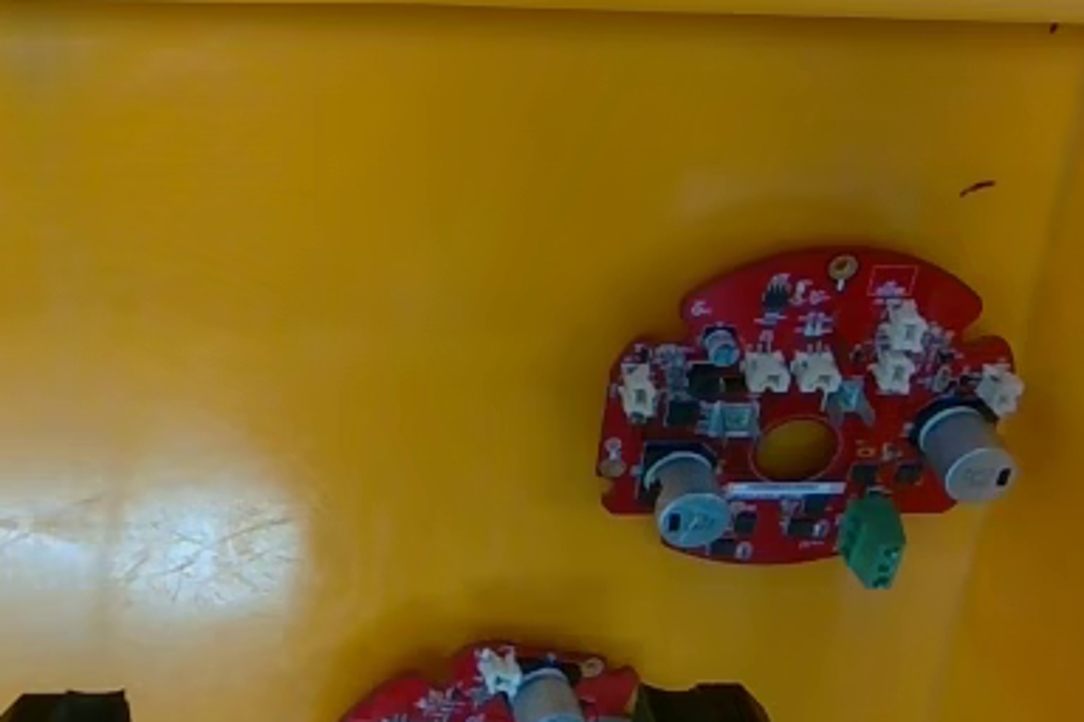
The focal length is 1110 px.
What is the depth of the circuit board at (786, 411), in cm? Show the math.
Physical span: about 9.3 cm
Edges: (606, 481), (979, 336)
Span in the image = sqrt((979 - 606)^2 + (481 - 336)^2) = 400 px
Distance = focal length * physical span / span in the image = 1110 * 9.3 / 400 = 25.8 cm
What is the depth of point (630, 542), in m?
0.274
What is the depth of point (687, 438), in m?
0.253
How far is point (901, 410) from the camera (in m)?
0.249
